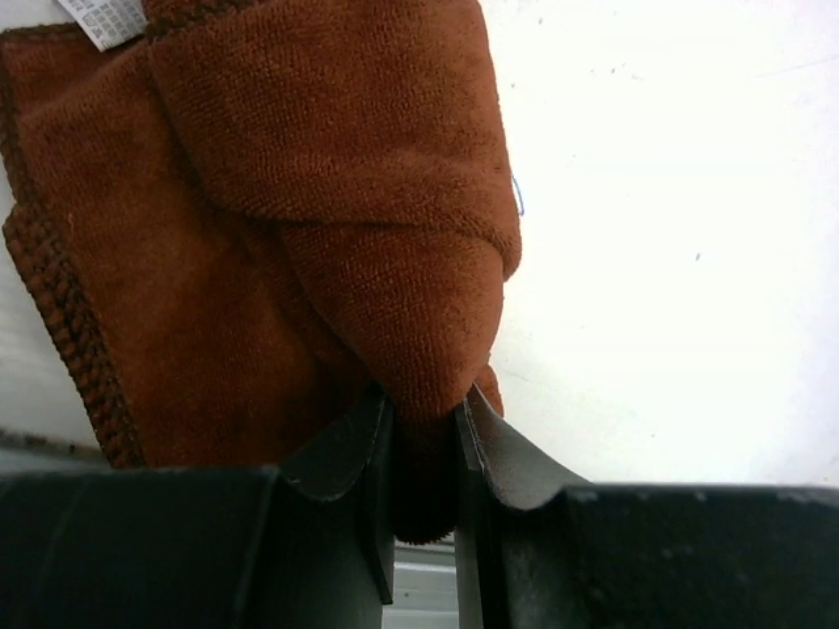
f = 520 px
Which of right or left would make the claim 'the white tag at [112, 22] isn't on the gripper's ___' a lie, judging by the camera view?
Left

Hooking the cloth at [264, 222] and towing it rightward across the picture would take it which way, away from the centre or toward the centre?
Toward the centre

